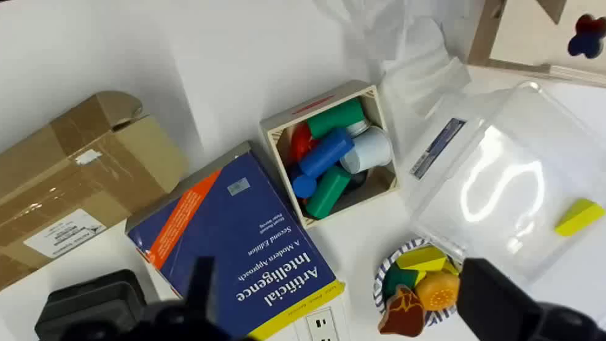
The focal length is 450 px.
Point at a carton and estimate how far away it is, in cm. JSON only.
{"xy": [40, 190], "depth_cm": 44.5}
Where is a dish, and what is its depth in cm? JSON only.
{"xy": [379, 285], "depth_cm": 61.6}
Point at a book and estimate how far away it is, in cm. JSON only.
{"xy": [248, 239], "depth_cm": 55.2}
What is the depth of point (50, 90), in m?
0.51
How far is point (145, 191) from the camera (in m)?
0.50
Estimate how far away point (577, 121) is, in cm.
60.2
